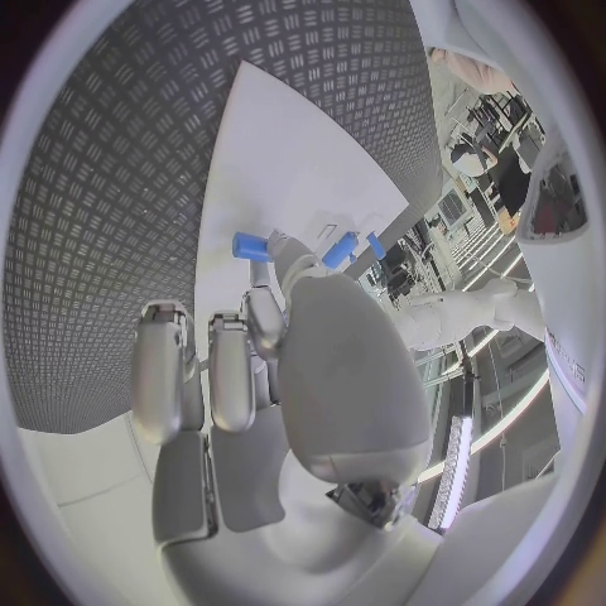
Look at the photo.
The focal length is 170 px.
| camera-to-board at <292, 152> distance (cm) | 9.0 |
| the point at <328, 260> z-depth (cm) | 20.7 |
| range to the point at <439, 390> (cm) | 152.7 |
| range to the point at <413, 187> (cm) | 24.3 |
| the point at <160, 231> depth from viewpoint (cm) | 7.9 |
